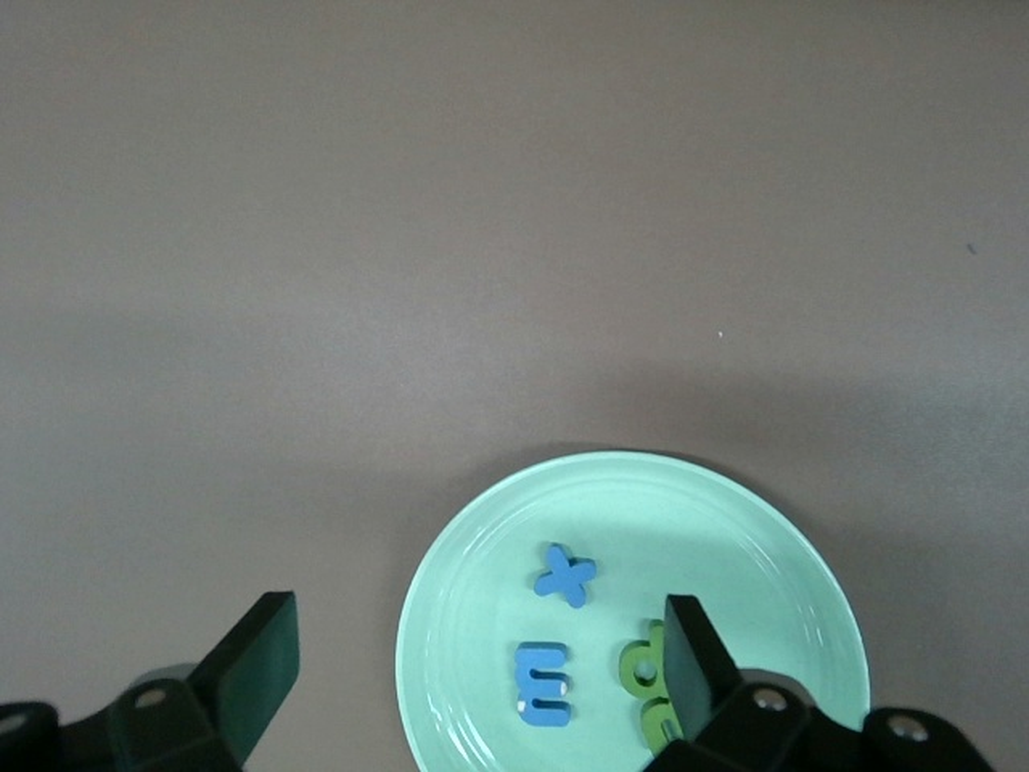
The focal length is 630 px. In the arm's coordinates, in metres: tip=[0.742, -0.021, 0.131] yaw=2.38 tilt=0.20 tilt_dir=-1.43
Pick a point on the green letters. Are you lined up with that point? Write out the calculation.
Green letters: at (647, 663)
Spot straight below the gripper: (540, 534)
Error right in the picture ≈ 0.047 m
Error up in the picture ≈ -0.060 m
Picture right, in the arm's axes = (cos(yaw), sin(yaw)) = (cos(2.38), sin(2.38)) = (-0.724, 0.690)
Picture up, in the arm's axes = (-sin(yaw), cos(yaw)) = (-0.690, -0.724)
Move = error right × picture right + error up × picture up = 0.047 × (-0.724, 0.690) + (-0.060) × (-0.690, -0.724) = (0.007, 0.076) m
Target = tip + move = (0.742, -0.021) + (0.007, 0.076) = (0.749, 0.055) m
Length of the move = √(0.007² + 0.076²) = 0.076 m
Lined up (within 0.02 m)? 0.076 ≥ 0.02, so no
